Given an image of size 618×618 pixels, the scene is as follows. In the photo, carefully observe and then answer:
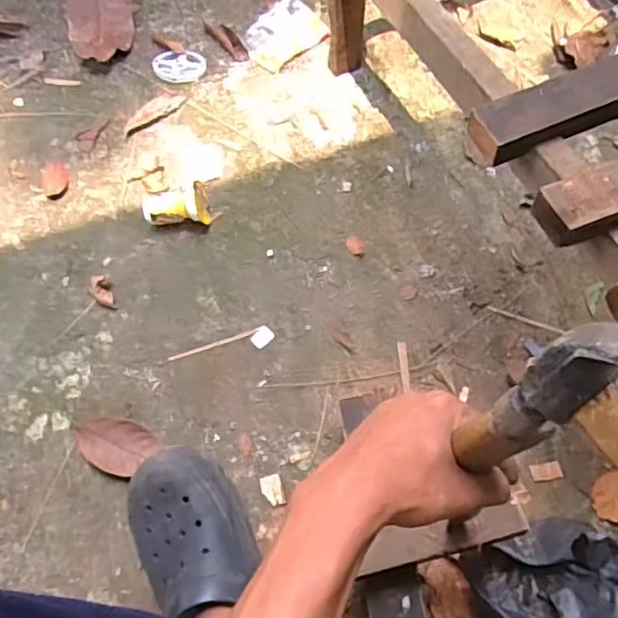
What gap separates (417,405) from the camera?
375mm

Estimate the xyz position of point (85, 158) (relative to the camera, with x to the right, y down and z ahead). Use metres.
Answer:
(-0.389, -0.263, 1.072)

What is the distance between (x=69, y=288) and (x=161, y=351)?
0.190m

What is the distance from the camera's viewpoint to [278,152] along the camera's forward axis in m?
1.077

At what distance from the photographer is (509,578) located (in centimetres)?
73.4

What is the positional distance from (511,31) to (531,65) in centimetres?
9.3

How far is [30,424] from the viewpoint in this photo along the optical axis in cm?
86.9

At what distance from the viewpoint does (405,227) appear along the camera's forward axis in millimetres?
987

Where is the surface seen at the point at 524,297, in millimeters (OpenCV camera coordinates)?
(324, -18, 926)

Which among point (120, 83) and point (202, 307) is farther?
point (120, 83)

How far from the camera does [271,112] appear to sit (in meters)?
1.120

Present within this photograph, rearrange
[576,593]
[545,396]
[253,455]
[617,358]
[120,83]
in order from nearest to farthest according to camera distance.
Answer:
[617,358]
[545,396]
[576,593]
[253,455]
[120,83]

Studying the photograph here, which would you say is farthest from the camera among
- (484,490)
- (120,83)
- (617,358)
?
(120,83)

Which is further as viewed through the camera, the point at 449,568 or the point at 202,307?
the point at 202,307

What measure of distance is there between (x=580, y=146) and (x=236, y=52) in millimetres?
656

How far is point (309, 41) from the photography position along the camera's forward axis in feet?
3.913

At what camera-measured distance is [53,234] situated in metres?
1.003

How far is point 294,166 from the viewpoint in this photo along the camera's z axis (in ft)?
3.436

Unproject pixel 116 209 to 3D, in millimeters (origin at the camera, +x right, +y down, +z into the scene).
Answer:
(-321, -167, 1025)

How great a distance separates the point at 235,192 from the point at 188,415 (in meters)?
0.385

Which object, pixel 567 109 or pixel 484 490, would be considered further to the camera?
pixel 567 109

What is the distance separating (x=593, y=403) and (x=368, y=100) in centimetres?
95.4

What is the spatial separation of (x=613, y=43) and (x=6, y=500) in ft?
4.143
